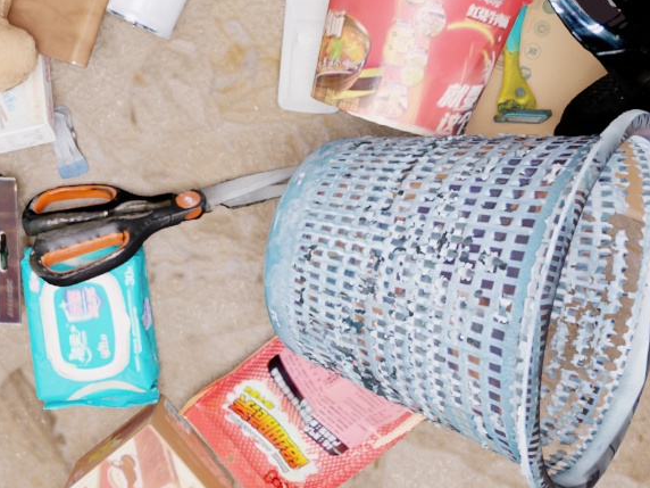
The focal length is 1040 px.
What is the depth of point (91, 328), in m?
0.779
